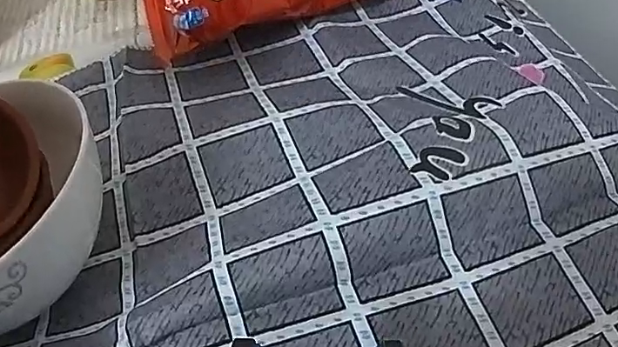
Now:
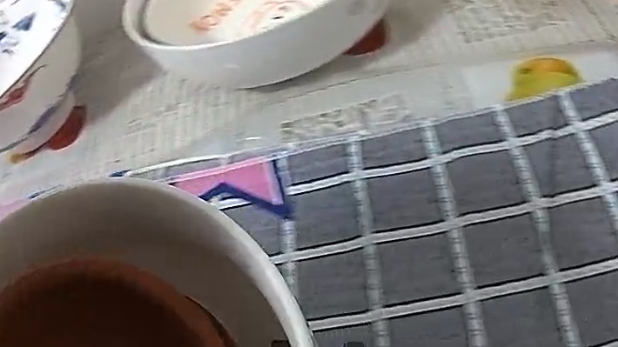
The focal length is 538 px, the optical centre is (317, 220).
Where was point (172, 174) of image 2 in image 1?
out of view
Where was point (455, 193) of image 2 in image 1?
out of view
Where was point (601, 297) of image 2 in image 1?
hidden
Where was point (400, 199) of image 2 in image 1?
out of view
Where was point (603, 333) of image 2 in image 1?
out of view
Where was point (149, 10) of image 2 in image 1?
out of view
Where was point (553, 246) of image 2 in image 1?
out of view
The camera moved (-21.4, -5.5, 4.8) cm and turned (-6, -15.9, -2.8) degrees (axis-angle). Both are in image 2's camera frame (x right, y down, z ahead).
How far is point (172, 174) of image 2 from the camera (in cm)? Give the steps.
Match in image 1: out of view, so can't triangulate
Depth by eye: about 31.5 cm
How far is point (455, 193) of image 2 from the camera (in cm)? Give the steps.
Match in image 1: out of view, so can't triangulate
Depth by eye: about 26.5 cm
